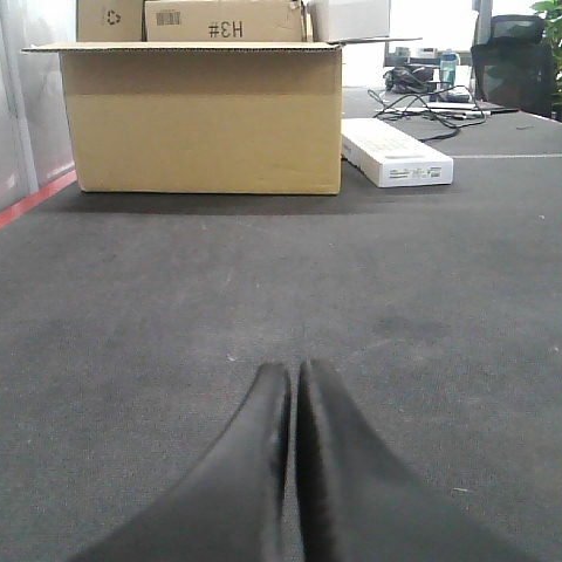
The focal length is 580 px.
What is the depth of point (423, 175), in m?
1.027
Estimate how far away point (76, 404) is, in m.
0.421
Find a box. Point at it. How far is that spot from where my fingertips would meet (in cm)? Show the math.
Where the fingertips would meet: pixel (297, 399), depth ≈ 12.0 cm
Box: pixel (199, 117), depth ≈ 92.6 cm
Ahead = object depth - fingertip depth = 92.6 - 12.0 = 80.6 cm
Right of the fingertips ≈ -15.4 cm
Down from the fingertips ≈ -25.1 cm
Distance = sqrt(ahead^2 + right^2 + down^2) = sqrt(80.6^2 + (-15.4)^2 + (-25.1)^2) = 85.8 cm
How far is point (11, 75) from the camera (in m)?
0.989
